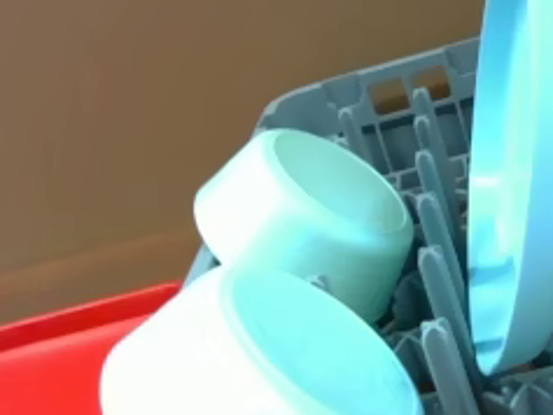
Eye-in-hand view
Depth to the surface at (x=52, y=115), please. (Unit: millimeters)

Roughly 663 millimeters

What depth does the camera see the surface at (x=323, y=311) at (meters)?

Roughly 0.297 meters

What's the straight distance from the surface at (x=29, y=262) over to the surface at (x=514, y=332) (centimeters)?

Roughly 56.6 centimeters

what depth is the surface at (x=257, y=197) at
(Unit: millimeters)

Roughly 371 millimeters

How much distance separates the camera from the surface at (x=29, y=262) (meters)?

Roughly 0.734 meters

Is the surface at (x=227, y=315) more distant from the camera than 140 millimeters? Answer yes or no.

Yes

